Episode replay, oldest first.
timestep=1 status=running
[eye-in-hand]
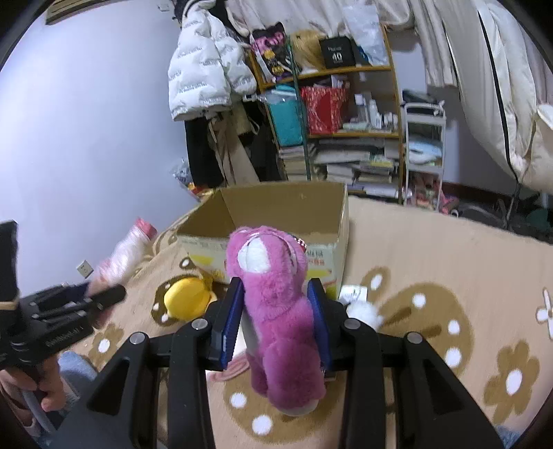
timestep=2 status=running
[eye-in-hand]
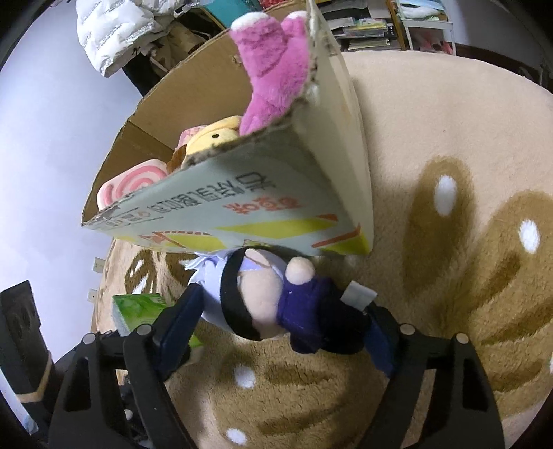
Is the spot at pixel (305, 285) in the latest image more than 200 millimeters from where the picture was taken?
Nope.
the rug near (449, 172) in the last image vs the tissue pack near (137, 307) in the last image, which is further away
tissue pack
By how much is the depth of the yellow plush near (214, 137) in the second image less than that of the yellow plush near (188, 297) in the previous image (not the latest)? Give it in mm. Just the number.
133
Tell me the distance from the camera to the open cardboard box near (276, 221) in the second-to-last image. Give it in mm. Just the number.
414
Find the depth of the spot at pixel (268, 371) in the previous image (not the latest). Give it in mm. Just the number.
84
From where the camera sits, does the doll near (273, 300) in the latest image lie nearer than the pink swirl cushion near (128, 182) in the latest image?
Yep.
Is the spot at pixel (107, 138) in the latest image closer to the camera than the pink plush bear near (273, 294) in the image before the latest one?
Nope.
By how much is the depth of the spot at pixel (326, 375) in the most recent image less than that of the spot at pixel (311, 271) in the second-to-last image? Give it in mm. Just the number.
146
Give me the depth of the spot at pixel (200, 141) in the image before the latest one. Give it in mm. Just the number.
1083
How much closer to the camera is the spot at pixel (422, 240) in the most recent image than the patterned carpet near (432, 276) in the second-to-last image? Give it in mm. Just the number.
150
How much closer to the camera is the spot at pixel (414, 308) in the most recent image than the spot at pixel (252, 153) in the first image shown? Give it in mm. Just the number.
1174
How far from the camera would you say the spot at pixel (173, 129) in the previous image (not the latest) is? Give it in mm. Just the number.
1172
